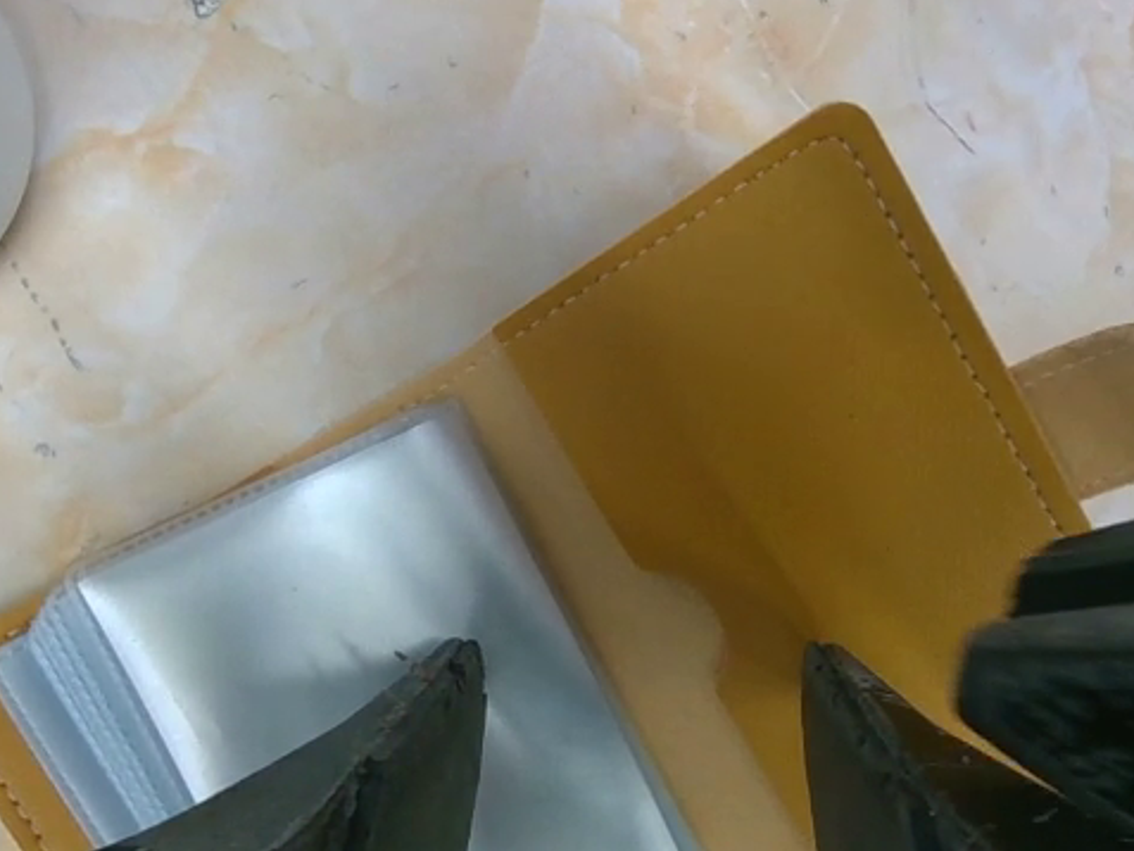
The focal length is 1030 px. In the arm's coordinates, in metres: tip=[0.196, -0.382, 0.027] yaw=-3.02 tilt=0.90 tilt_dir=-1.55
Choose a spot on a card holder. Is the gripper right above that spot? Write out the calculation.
Card holder: pixel (754, 443)
Going straight down, the gripper lands at: (629, 664)
Gap right in the picture ≈ 0.015 m
Gap up in the picture ≈ 0.032 m
Picture right, in the arm's axes = (cos(yaw), sin(yaw)) = (cos(-3.02), sin(-3.02)) = (-0.993, -0.121)
Picture up, in the arm's axes = (-sin(yaw), cos(yaw)) = (0.121, -0.993)
Move = gap right × picture right + gap up × picture up = 0.015 × (-0.993, -0.121) + 0.032 × (0.121, -0.993) = (-0.011, -0.034) m
Target = tip + move = (0.196, -0.382) + (-0.011, -0.034) = (0.185, -0.416) m
Length of the move = √((-0.011)² + (-0.034)²) = 0.036 m
Lined up (within 0.02 m)? 0.036 ≥ 0.02, so no
